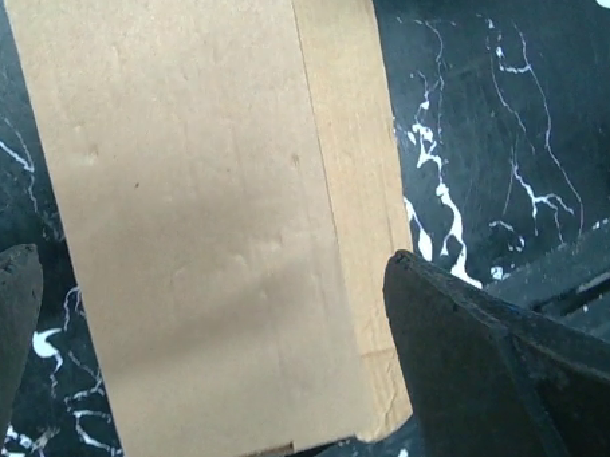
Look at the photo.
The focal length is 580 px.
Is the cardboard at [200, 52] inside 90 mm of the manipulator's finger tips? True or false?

True.

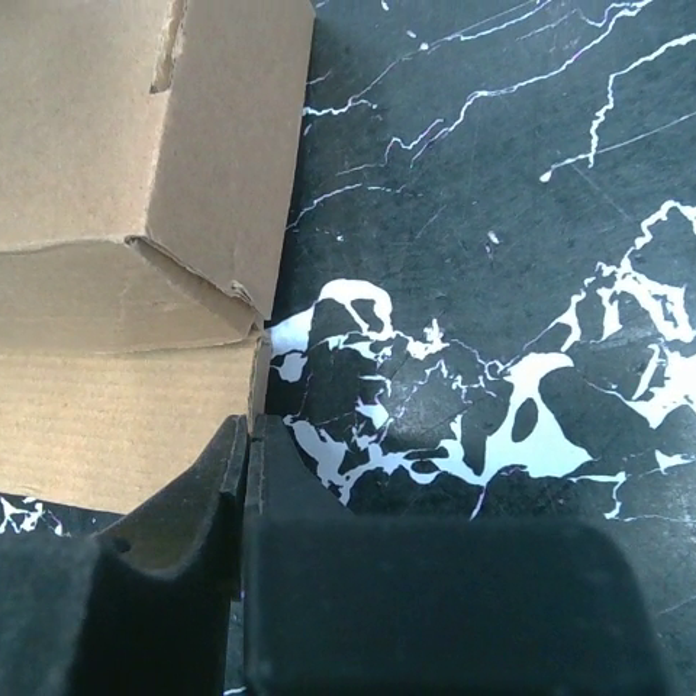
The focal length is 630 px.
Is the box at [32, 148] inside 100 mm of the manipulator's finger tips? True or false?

True.

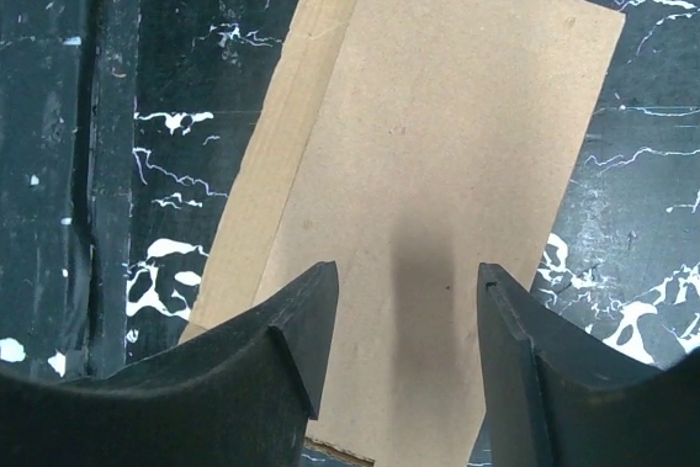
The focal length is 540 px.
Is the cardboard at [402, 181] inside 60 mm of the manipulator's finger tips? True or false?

True.

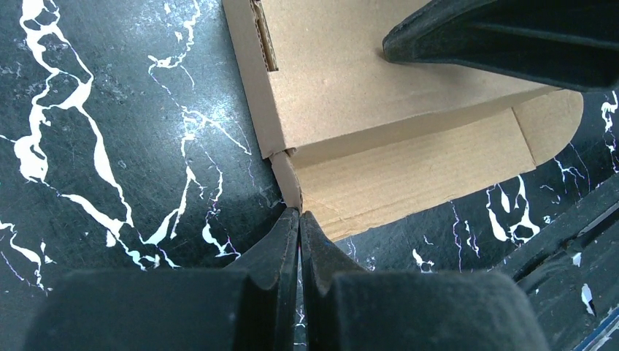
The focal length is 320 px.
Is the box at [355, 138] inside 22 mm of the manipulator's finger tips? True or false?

False.

